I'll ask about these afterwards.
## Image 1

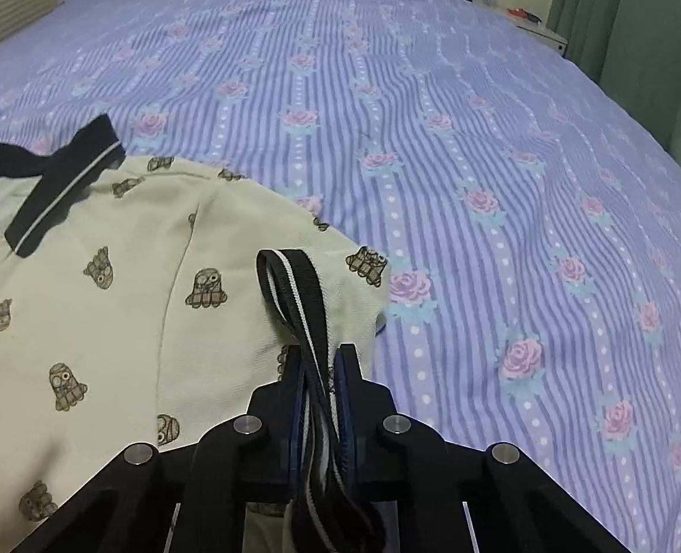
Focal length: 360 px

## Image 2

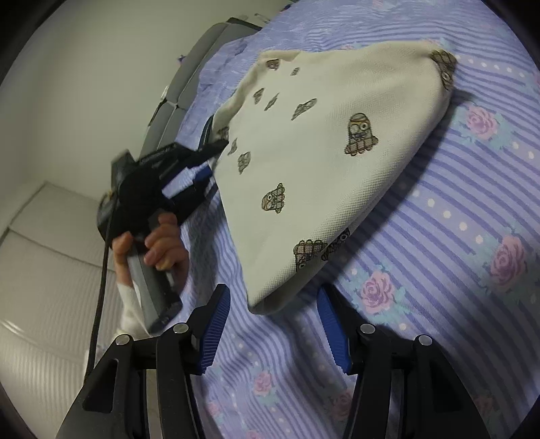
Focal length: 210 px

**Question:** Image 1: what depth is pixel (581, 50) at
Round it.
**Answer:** Around 113 cm

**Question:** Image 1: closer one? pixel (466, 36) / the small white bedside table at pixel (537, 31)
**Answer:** Pixel (466, 36)

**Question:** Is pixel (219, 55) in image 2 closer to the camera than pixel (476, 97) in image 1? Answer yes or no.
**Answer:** No

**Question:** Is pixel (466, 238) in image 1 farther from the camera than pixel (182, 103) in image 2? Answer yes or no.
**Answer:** No

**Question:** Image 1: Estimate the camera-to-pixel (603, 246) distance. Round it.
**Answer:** Around 19 cm

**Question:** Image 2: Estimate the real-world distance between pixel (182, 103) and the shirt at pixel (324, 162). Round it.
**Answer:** Around 178 cm

